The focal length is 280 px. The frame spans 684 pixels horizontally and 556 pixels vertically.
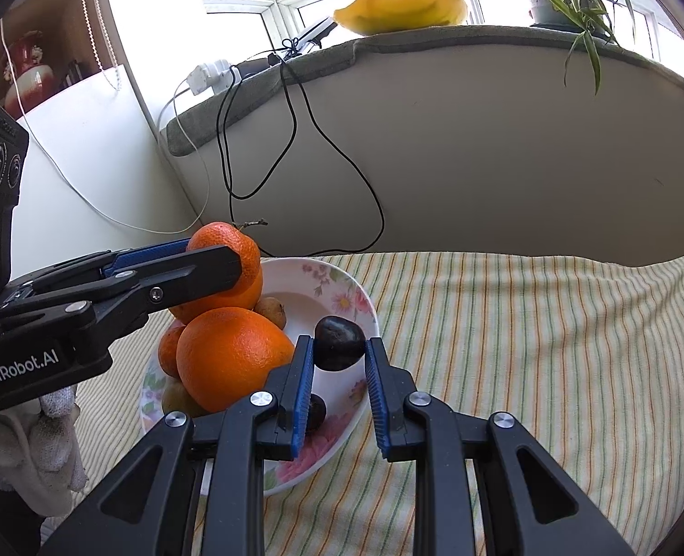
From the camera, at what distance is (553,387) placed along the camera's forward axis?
0.383 ft

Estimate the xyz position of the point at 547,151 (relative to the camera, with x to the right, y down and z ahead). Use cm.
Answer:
(26.6, -16.1, 26.3)

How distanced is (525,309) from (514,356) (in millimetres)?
37

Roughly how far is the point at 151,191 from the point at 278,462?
582 millimetres

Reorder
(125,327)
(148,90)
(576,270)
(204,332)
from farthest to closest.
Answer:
(148,90), (576,270), (204,332), (125,327)

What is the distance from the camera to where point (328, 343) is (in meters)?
0.115

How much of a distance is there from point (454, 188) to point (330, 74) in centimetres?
22.8

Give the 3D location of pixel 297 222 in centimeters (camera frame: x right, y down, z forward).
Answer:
(-7.9, -10.0, 49.4)

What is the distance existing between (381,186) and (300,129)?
0.477ft

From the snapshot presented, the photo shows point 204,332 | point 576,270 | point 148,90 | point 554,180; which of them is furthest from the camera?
point 148,90

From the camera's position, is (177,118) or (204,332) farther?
(177,118)

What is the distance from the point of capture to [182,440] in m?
0.056

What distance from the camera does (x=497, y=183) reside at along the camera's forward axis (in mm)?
325

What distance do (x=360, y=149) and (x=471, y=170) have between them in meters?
0.155

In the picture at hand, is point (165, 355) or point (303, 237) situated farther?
point (303, 237)

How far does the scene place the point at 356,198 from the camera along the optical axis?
425 mm

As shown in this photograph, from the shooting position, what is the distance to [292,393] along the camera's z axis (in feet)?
0.271

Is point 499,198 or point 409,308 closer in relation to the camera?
point 409,308

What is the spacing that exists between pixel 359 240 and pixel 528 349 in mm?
369

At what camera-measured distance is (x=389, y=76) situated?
275 millimetres

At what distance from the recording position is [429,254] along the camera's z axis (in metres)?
0.226

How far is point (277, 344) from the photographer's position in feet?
0.446

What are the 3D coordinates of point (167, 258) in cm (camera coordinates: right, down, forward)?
(-6.5, -0.7, 9.0)
